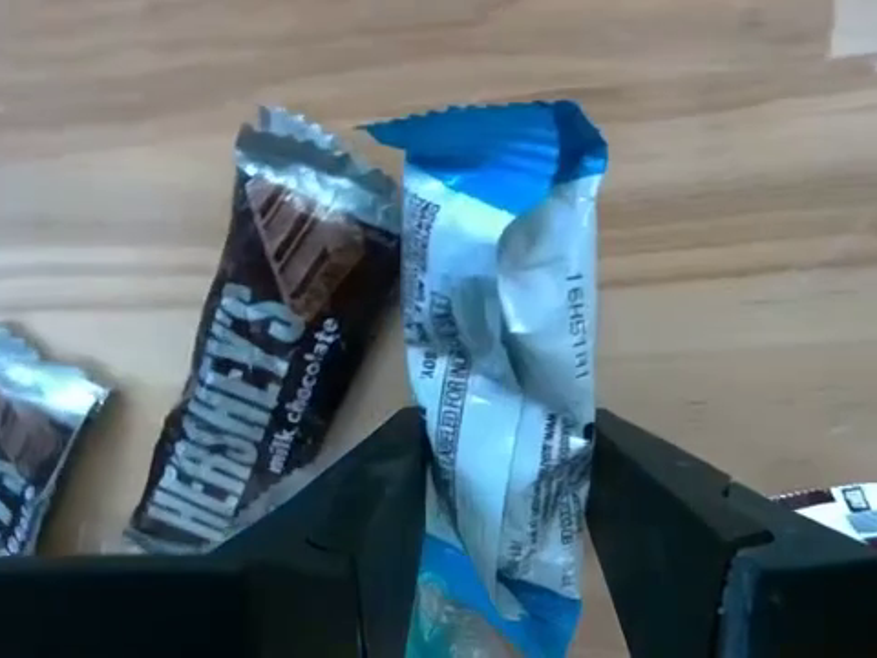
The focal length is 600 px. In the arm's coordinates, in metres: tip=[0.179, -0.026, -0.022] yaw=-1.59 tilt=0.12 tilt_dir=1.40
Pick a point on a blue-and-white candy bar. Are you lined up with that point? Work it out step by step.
Blue-and-white candy bar: pixel (499, 311)
Going straight down, the gripper lands at: (514, 430)
Error right in the picture ≈ -0.003 m
Error up in the picture ≈ 0.028 m
Picture right, in the arm's axes = (cos(yaw), sin(yaw)) = (cos(-1.59), sin(-1.59)) = (-0.019, -1.000)
Picture up, in the arm's axes = (-sin(yaw), cos(yaw)) = (1.000, -0.019)
Move = error right · picture right + error up · picture up = -0.003 · (-0.019, -1.000) + 0.028 · (1.000, -0.019) = (0.028, 0.002) m
Target = tip + move = (0.179, -0.026) + (0.028, 0.002) = (0.207, -0.024) m
Distance to move = √(0.028² + 0.002²) = 0.028 m
Lined up (within 0.02 m)? 0.028 ≥ 0.02, so no
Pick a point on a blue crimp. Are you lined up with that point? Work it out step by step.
Blue crimp: pixel (490, 136)
Going straight down, the gripper lands at: (514, 430)
Error right in the picture ≈ -0.005 m
Error up in the picture ≈ 0.052 m
Picture right, in the arm's axes = (cos(yaw), sin(yaw)) = (cos(-1.59), sin(-1.59)) = (-0.019, -1.000)
Picture up, in the arm's axes = (-sin(yaw), cos(yaw)) = (1.000, -0.019)
Move = error right · picture right + error up · picture up = -0.005 · (-0.019, -1.000) + 0.052 · (1.000, -0.019) = (0.052, 0.004) m
Target = tip + move = (0.179, -0.026) + (0.052, 0.004) = (0.231, -0.022) m
Distance to move = √(0.052² + 0.004²) = 0.052 m
Lined up (within 0.02 m)? 0.052 ≥ 0.02, so no
